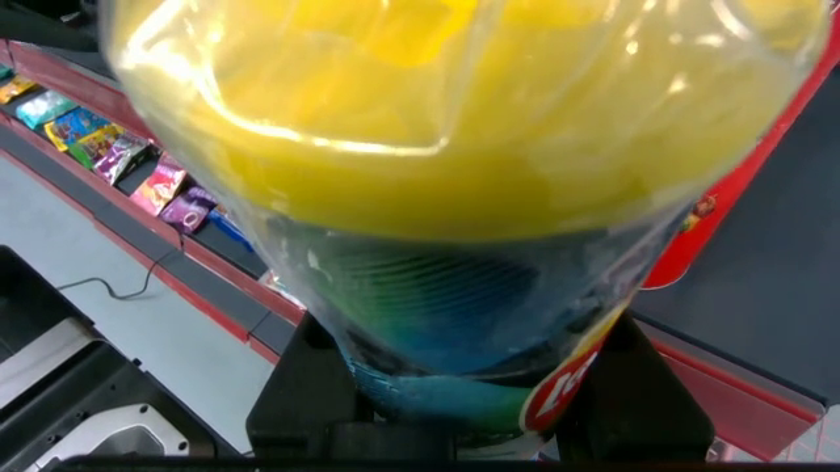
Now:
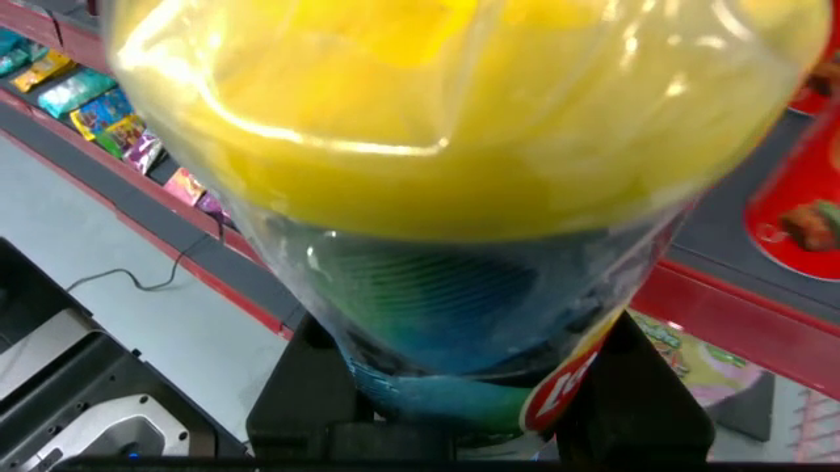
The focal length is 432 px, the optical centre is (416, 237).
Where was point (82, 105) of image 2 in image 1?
[57, 117]
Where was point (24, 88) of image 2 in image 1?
[4, 99]
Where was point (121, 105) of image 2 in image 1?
[95, 117]
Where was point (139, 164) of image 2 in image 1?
[108, 175]
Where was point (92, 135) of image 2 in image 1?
[65, 146]
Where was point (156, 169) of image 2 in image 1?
[124, 180]
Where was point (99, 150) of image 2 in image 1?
[71, 160]
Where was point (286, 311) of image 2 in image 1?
[253, 320]
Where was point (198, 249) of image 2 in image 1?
[171, 259]
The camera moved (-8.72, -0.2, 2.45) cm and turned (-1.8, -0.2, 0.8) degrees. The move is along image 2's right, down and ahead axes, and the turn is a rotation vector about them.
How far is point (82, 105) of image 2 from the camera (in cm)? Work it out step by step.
In image 1: (57, 117)
Lens distortion: small
Corrected for the turn = (57, 117) rotated by (1.8, 0.2, -0.8) degrees = (55, 108)
Disparity in x = 55 - 82 = -27 px
Pixels from centre = 55 - 416 = -361 px
Depth = (focal length * move right - pixels from centre * move ahead) / disparity = (432 * (-8.72) - (-361) * 2.45) / (-27) = (-3767.04 - (-884.45)) / (-27) = -2882.59 / (-27) = 106.8 cm
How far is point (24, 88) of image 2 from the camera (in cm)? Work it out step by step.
In image 1: (4, 99)
Lens distortion: small
Corrected for the turn = (4, 99) rotated by (1.8, 0.2, -0.8) degrees = (1, 90)
Disparity in x = 1 - 24 = -23 px
Pixels from centre = 1 - 416 = -415 px
Depth = (focal length * move right - pixels from centre * move ahead) / disparity = (432 * (-8.72) - (-415) * 2.45) / (-23) = (-3767.04 - (-1016.75)) / (-23) = -2750.29 / (-23) = 119.6 cm
